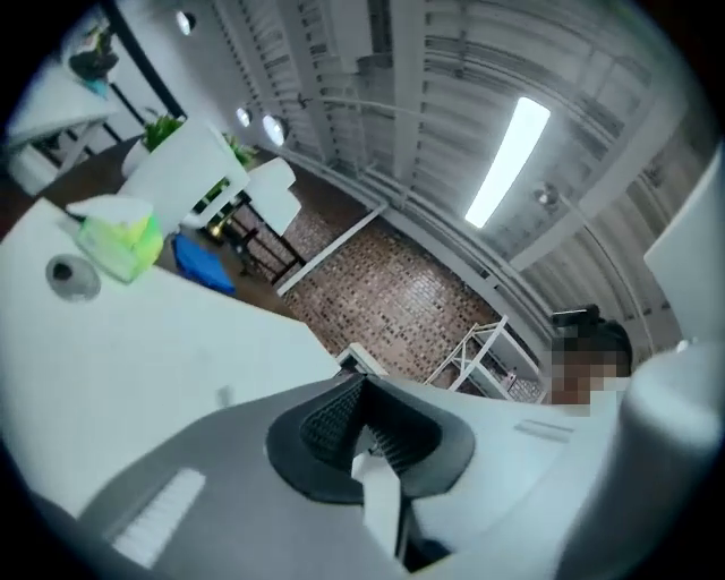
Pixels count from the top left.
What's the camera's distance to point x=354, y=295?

Depth: 2.33 m.

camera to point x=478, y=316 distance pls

About 2.08 m from the camera.

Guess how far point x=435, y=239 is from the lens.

Its depth is about 2.52 m.

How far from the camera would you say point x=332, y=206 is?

The camera is 2.90 m from point x=332, y=206.

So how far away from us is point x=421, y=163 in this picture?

It's roughly 2.04 m from the lens.

